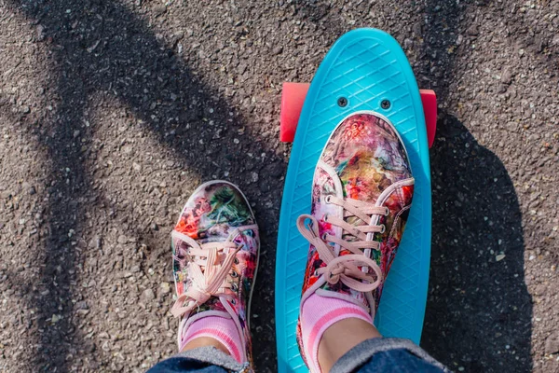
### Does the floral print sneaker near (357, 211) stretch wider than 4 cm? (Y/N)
Y

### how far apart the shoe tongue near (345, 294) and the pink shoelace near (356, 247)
They're about 4.8 cm apart.

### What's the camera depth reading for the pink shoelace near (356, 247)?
I'd say 61.1 cm.

